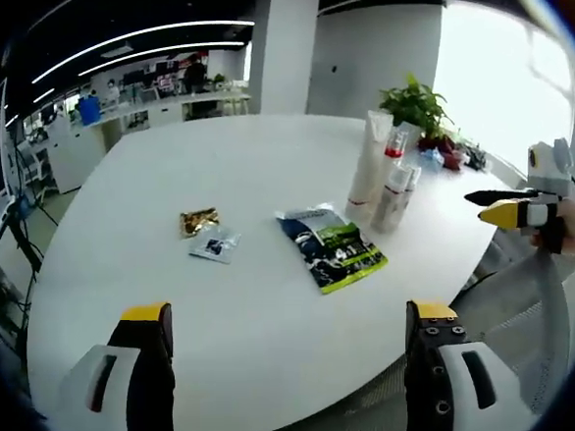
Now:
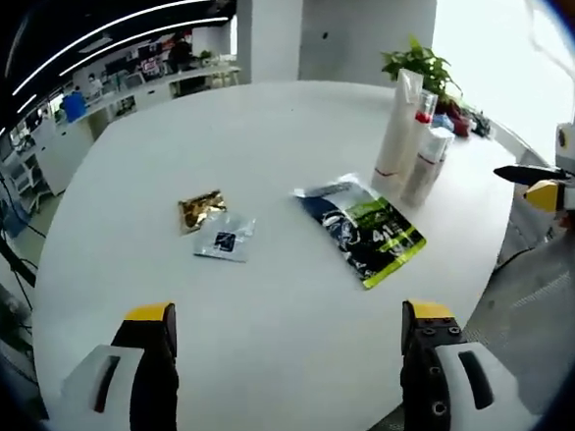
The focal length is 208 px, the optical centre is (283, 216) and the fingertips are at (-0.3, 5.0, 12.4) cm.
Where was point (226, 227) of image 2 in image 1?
[217, 236]
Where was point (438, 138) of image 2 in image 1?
[401, 170]
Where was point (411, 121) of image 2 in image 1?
[381, 156]
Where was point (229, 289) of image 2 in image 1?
[212, 282]
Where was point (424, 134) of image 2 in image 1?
[391, 168]
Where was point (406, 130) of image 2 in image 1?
[376, 164]
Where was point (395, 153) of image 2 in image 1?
[366, 185]
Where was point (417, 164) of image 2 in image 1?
[383, 194]
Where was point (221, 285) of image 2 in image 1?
[207, 279]
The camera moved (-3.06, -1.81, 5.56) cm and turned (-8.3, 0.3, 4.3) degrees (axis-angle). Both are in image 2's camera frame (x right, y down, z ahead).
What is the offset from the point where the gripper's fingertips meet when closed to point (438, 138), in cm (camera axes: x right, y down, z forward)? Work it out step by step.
Match in image 1: (401, 170)
Lens distortion: too large to triangulate
Depth ≈ 19.7 cm
Right of the camera ≈ 19.7 cm
Down from the camera ≈ -9.8 cm
Offset = (right, down, depth) - fingertips = (19.7, -9.8, 19.7) - (-0.3, 5.0, 12.4) = (20.0, -14.8, 7.3) cm
Between the fingers? no
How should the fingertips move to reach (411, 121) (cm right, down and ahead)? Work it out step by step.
Match in image 1: (381, 156)
Lens distortion: too large to triangulate
Depth ≈ 21.8 cm
Right of the camera ≈ 17.1 cm
Down from the camera ≈ -12.7 cm
Offset = (right, down, depth) - fingertips = (17.1, -12.7, 21.8) - (-0.3, 5.0, 12.4) = (17.4, -17.7, 9.4) cm
Between the fingers? no
